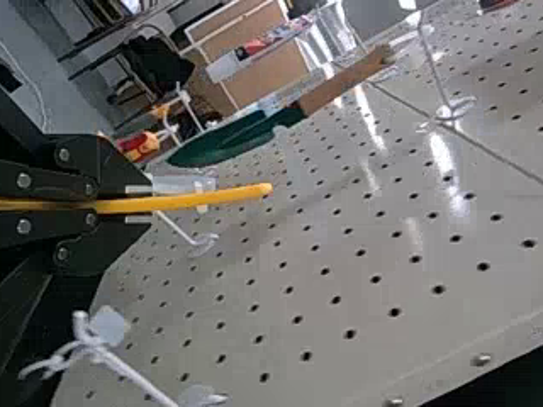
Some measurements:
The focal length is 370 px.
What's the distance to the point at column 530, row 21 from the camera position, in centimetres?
40.3 centimetres
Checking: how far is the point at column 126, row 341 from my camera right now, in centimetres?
31.9 centimetres
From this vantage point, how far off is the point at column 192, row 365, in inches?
10.2 inches
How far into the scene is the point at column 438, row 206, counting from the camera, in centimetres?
25.8 centimetres
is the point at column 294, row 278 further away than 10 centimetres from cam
yes
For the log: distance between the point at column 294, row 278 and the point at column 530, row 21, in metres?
0.412 metres
